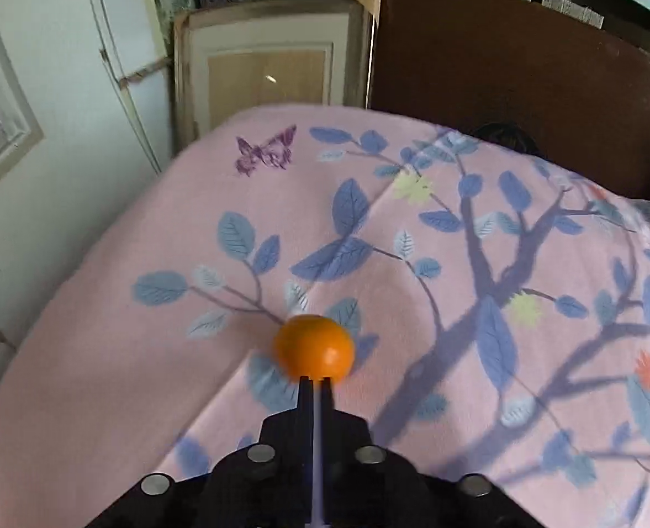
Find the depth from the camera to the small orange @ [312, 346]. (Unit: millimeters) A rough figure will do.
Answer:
approx. 148 millimetres
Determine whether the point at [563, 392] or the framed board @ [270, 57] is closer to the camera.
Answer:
the point at [563, 392]
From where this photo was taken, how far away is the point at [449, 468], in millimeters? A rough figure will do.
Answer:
approx. 130 millimetres
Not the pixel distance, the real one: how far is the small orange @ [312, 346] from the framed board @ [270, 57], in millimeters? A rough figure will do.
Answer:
approx. 902 millimetres
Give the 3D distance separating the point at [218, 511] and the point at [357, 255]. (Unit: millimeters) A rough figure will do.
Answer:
approx. 173 millimetres
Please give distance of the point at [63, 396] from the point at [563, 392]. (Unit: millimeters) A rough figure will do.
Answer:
approx. 298 millimetres
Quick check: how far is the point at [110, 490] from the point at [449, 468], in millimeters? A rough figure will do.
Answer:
approx. 174 millimetres
